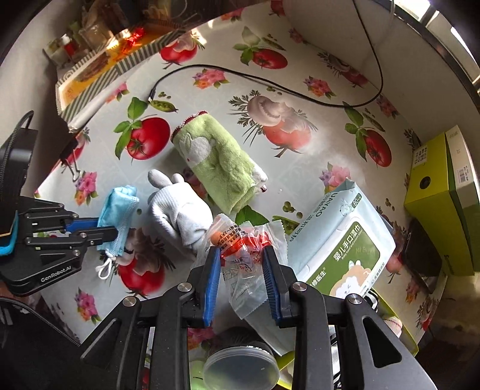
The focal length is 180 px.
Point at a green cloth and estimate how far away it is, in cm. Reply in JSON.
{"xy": [229, 175], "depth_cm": 17.2}
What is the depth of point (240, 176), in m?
0.168
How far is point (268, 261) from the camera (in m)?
0.102
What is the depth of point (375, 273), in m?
0.130
